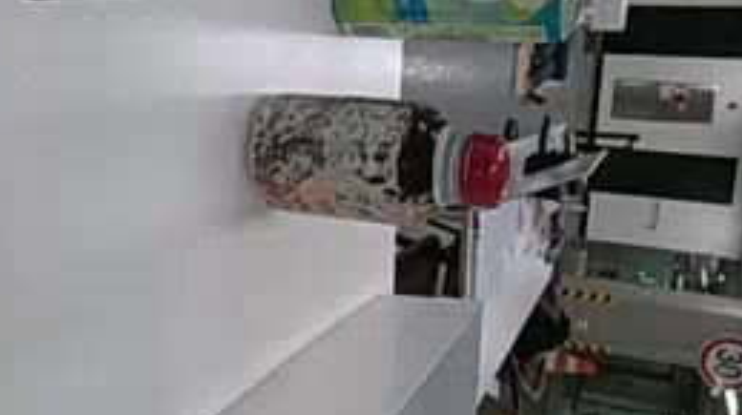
The bottle located at (356, 158) — how wide is it in reality? Measure in inches. Roughly is fine. Measured across, the bottle located at (356, 158) comes to 2 inches.
What's the span of the bottle located at (356, 158) along its longest direction? Measure in inches. Roughly is fine. In the real world, the longest dimension of the bottle located at (356, 158) is about 5 inches.
How far into the scene is the bottle located at (356, 158), counting from the camera? Measure in inches. Roughly is fine. The bottle located at (356, 158) sits 12 inches from the camera.
